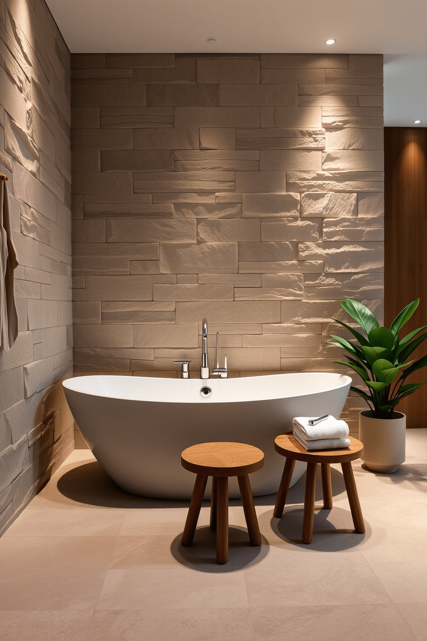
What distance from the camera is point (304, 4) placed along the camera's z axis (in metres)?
2.94

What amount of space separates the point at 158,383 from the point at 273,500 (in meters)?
1.11

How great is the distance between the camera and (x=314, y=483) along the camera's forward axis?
219 centimetres

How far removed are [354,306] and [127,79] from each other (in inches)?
88.4

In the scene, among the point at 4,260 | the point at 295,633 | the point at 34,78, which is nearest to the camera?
the point at 295,633

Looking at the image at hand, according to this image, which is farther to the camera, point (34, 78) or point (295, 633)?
point (34, 78)

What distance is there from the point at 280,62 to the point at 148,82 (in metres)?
0.95

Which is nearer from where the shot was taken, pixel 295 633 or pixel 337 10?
pixel 295 633

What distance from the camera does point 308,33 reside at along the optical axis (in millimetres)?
3250

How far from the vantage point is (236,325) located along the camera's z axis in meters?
3.53

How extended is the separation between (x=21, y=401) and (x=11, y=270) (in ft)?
2.27

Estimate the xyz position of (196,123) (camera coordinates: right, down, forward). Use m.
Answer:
(-0.12, -1.40, 3.49)

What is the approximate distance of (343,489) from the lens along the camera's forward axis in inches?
112

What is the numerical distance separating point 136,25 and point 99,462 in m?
2.71

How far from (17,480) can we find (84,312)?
1387 millimetres

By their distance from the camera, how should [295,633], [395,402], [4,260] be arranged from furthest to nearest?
[395,402]
[4,260]
[295,633]

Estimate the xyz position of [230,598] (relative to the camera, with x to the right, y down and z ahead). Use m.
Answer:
(0.06, 1.01, 1.79)

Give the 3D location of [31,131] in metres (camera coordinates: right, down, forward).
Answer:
(-0.98, -1.01, 2.64)

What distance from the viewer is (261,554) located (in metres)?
2.11

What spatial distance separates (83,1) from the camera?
9.50ft

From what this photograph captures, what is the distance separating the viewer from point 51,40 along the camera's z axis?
9.89 ft

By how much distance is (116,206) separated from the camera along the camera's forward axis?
11.5 ft

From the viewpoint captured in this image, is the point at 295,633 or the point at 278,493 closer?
the point at 295,633
